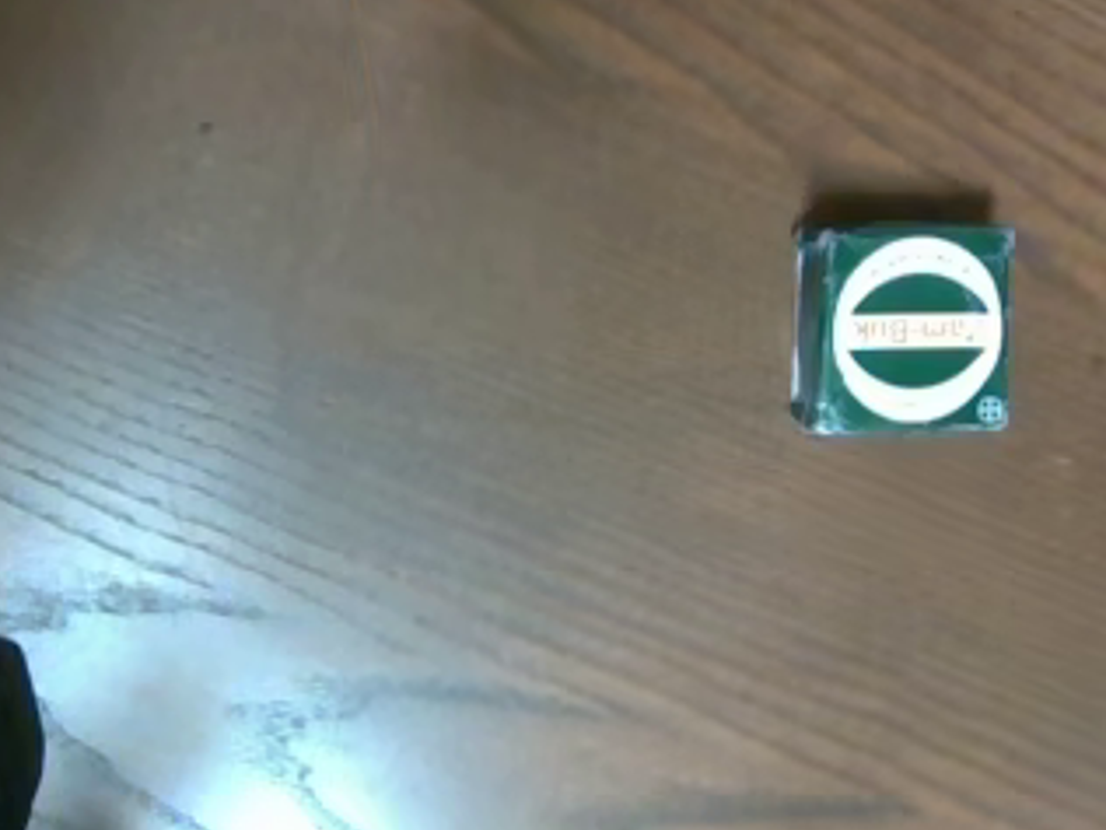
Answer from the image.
Question: How far should the jaws open to grab the small green box at x=904, y=285, in centimetres?
Answer: 6.6

